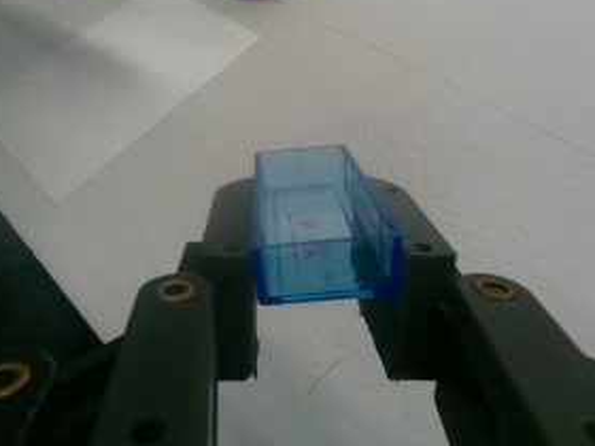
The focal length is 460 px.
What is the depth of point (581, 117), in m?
0.211
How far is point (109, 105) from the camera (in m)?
0.261
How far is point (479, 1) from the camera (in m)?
0.263
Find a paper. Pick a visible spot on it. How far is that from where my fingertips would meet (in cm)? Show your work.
Where the fingertips would meet: at (301, 217), depth ≈ 11.2 cm
Paper: at (88, 100), depth ≈ 26.6 cm
Forward = object depth - fingertip depth = 26.6 - 11.2 = 15.4 cm
Right of the fingertips ≈ -11.1 cm
Down from the fingertips ≈ -5.8 cm
Total distance = √(forward² + right² + down²) = √(15.4² + (-11.1)² + (-5.8)²) = 19.8 cm
